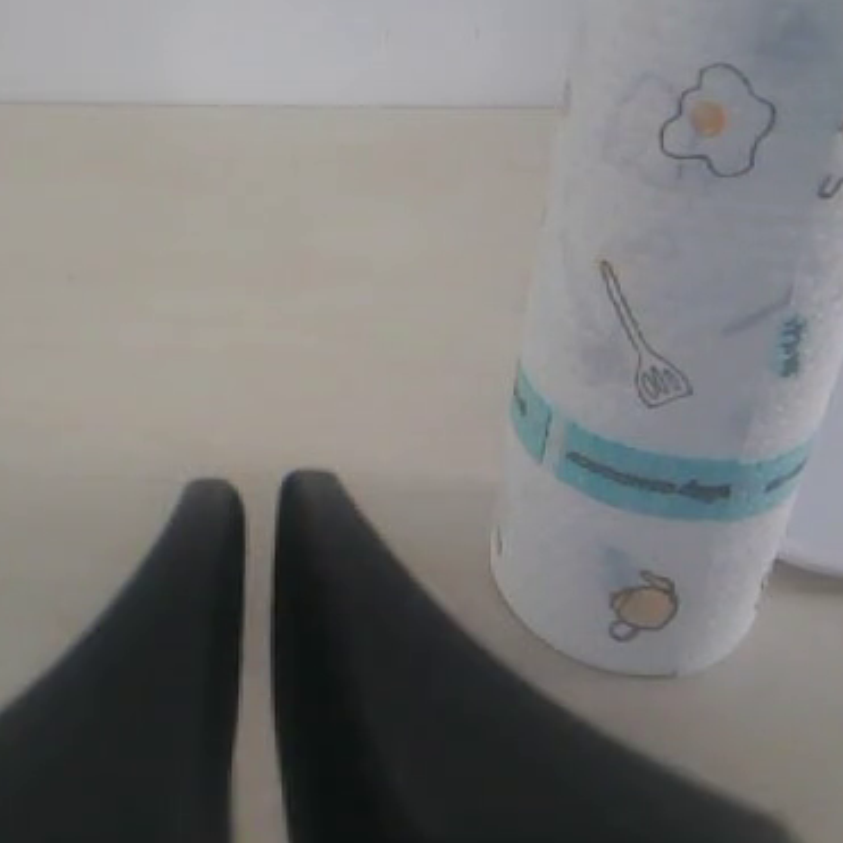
* **the roll near column 707, row 246 depth along approach from the gripper tips:** 14.5 cm
* **fingertip-to-roll near column 707, row 246 lateral offset:** 10.1 cm to the right
